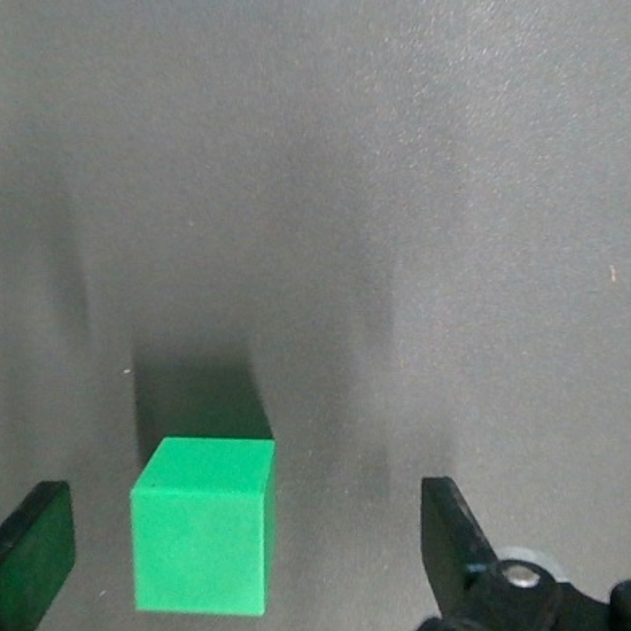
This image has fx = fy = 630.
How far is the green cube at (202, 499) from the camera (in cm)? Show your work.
True span ≈ 4.7 cm
Edge pixels: (202, 438), (202, 612)
Span in the image = 612 - 438 = 174 px
Distance from the camera = focal length × true span / span in the image = 630 × 4.7 / 174 = 17.0 cm
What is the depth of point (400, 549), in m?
0.196
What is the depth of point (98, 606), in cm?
20.6
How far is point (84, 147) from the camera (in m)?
0.180
